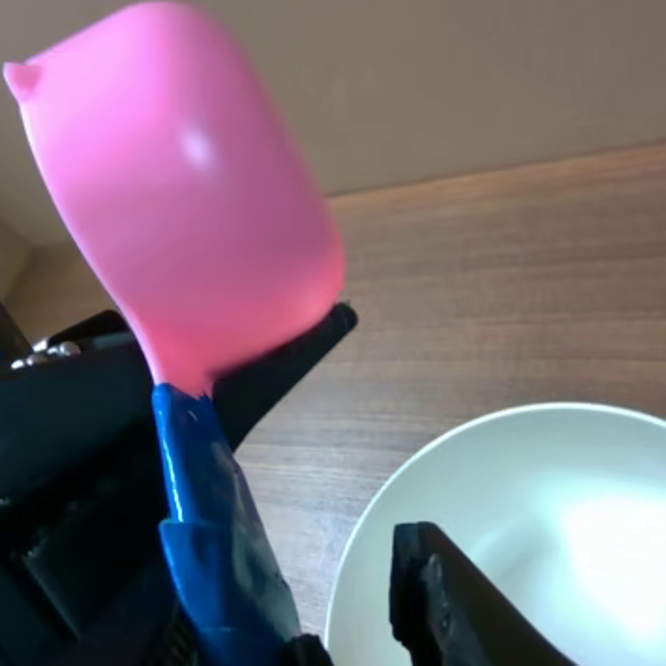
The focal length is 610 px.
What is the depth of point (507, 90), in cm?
40.9
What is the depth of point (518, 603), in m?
0.26
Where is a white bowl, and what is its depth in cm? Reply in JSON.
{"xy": [665, 563], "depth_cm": 23.8}
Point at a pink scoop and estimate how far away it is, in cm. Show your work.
Position in the image: (190, 203)
Opposite edges: (93, 26), (269, 349)
Size in pixels = sqrt((269 - 93)^2 + (349 - 26)^2) = 368 px
True size: about 6.1 cm
Depth = focal length * true size / size in pixels = 610 * 6.1 / 368 = 10.1 cm
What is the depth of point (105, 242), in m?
0.09
